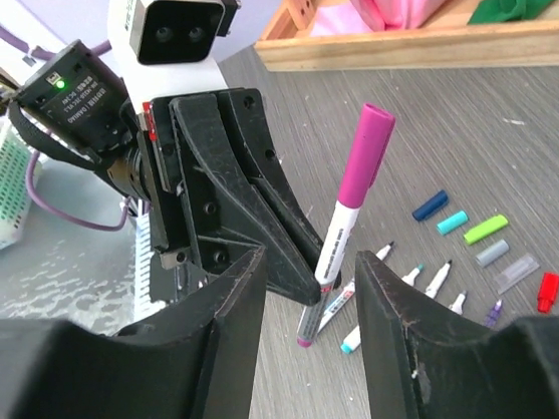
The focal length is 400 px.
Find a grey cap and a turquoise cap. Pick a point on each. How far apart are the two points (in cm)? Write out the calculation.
Grey cap: pixel (498, 250), depth ≈ 36.1 cm
Turquoise cap: pixel (449, 225), depth ≈ 39.3 cm
Difference across the image ≈ 4.1 cm
Depth difference = 39.3 - 36.1 = 3.2 cm
Distance = sqrt(difference across the image^2 + depth difference^2) = sqrt(4.1^2 + 3.2^2) = 5.2 cm
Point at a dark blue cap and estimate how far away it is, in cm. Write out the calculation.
Position in the image: (438, 200)
Edge pixels: (416, 219), (447, 195)
Size in the image = sqrt((447 - 416)^2 + (219 - 195)^2) = 39 px
Physical size ≈ 4.1 cm
Distance = focal length * physical size / size in the image = 400 * 4.1 / 39 = 42.1 cm
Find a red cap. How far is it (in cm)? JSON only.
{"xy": [552, 281], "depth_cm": 32.8}
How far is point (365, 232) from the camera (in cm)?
43.6
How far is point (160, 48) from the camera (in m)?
0.202
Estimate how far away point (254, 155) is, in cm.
21.6
